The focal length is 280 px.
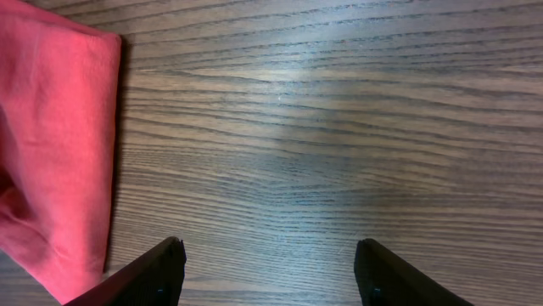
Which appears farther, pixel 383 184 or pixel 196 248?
pixel 196 248

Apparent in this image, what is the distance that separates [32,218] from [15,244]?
0.109 ft

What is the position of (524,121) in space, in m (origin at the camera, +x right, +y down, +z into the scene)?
(0.137, -0.016, 0.146)

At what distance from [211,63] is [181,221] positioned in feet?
0.40

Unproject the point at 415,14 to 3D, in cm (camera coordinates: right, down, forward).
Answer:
(7.6, -7.1, 14.2)

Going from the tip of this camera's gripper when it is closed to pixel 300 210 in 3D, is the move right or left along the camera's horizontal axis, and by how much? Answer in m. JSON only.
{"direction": "right", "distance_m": 0.022}

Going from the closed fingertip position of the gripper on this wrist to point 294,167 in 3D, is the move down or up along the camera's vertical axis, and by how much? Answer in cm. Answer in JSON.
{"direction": "up", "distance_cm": 2.5}

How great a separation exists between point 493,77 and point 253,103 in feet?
0.43

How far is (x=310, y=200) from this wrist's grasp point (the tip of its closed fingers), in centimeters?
9.5

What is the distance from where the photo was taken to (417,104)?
6.08 inches

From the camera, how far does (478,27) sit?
0.453 ft

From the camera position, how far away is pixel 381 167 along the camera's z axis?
0.554ft

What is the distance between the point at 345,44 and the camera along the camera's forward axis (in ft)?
0.50

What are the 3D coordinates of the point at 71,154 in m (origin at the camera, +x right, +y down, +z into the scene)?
(-0.137, 0.002, 0.189)

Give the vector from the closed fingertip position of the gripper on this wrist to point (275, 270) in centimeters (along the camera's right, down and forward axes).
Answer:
(0.5, 5.5, 11.4)

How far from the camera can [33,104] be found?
0.18 metres

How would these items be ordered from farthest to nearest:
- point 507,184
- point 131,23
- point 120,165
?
1. point 120,165
2. point 131,23
3. point 507,184

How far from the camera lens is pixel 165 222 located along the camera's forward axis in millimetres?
217

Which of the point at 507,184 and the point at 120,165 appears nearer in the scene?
the point at 507,184

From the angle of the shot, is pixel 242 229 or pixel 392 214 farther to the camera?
pixel 242 229

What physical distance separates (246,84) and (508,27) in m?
0.14

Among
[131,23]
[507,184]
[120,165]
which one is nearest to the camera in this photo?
[507,184]

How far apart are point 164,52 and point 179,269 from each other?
139 mm

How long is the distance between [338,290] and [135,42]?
223 millimetres

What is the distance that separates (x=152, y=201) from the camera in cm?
21.4

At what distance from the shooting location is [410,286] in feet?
0.20

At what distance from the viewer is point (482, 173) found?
157 millimetres
